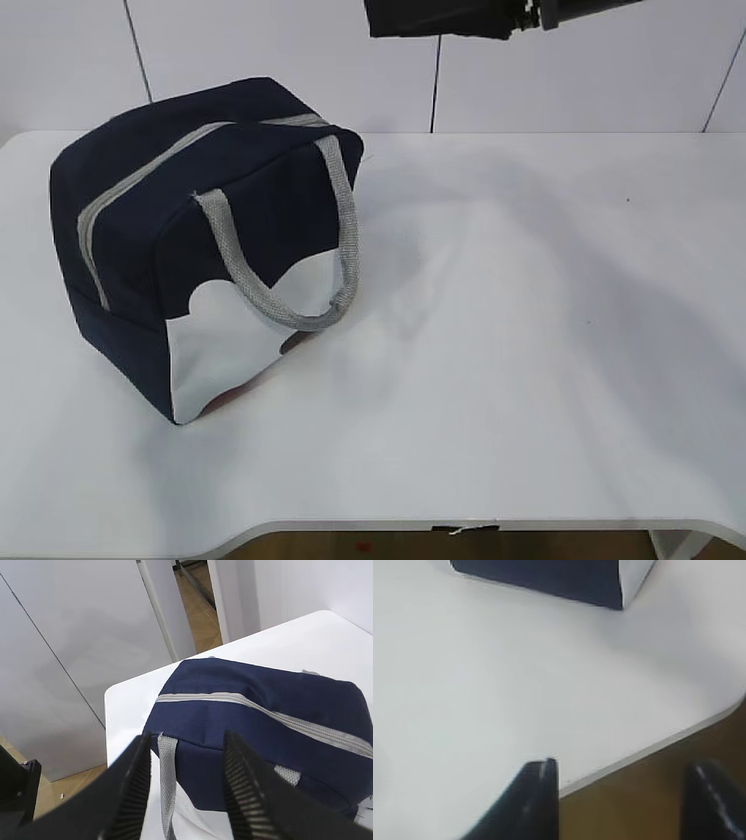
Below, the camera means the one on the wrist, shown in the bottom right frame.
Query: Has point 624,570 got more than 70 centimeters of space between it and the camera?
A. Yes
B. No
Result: B
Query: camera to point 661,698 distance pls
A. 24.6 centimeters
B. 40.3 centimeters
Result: B
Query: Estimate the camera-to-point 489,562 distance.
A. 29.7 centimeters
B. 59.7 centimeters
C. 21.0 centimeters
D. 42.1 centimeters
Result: D
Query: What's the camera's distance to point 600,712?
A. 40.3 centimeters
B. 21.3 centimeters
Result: A
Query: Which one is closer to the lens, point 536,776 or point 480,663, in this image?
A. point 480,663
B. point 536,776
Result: B
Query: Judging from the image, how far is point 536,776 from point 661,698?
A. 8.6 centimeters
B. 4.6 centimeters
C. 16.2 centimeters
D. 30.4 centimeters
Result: D
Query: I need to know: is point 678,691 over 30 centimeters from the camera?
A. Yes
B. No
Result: A
